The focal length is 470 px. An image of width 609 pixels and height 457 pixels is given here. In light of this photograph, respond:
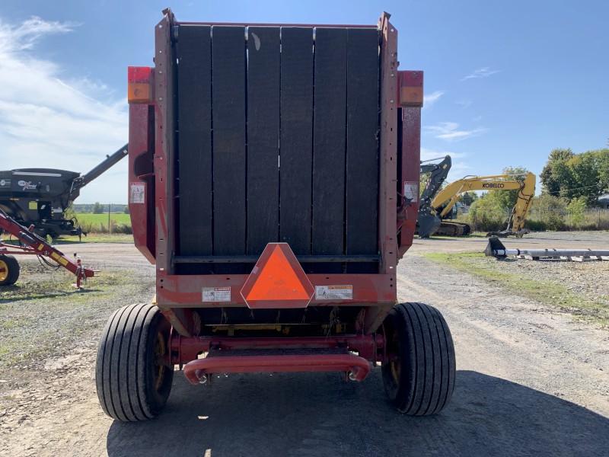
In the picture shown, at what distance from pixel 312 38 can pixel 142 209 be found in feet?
5.90

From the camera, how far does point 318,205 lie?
3.57 m

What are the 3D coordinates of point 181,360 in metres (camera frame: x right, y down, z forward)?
(-1.05, 1.12, 3.98)

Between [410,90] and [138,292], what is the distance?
8.58m

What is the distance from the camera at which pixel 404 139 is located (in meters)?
3.58

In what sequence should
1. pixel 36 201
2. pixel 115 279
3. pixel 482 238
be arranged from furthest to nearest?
pixel 482 238 > pixel 36 201 > pixel 115 279

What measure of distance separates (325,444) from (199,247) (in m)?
1.75

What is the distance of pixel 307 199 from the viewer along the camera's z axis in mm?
3570

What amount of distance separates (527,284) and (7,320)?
10.8 m

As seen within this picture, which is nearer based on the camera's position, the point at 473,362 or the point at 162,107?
the point at 162,107

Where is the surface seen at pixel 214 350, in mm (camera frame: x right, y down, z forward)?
(-718, 972, 3721)

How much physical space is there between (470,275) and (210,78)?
1128cm

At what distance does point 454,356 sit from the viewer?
3852mm

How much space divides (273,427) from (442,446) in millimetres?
1313

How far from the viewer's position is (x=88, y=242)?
26.8 meters

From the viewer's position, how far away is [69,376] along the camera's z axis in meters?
4.96

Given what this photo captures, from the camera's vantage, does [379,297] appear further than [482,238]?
No

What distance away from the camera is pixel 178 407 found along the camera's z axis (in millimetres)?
4191

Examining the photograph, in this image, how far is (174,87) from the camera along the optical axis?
3479 millimetres

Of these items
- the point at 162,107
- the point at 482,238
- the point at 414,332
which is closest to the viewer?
the point at 162,107

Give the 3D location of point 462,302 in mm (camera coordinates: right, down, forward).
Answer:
(3109, 1461, 9203)

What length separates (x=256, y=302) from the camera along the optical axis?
10.7 feet
